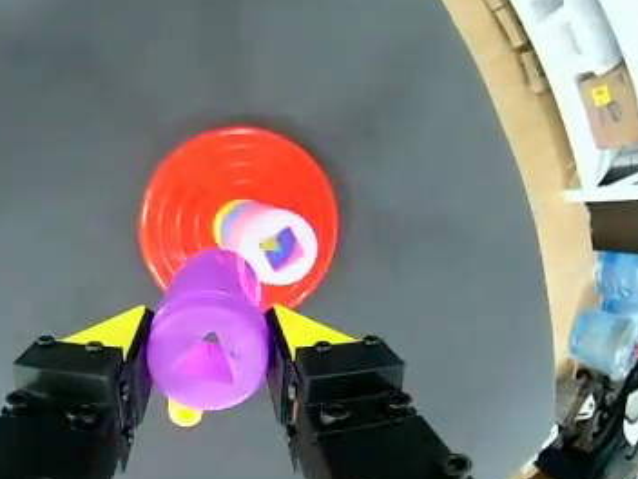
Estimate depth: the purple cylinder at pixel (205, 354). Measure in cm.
Somewhere near 8.7cm.
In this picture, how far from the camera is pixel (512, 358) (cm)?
Pixel (512, 358) sits about 45.1cm away.
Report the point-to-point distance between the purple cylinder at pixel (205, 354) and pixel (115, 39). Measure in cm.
About 32.2cm apart.
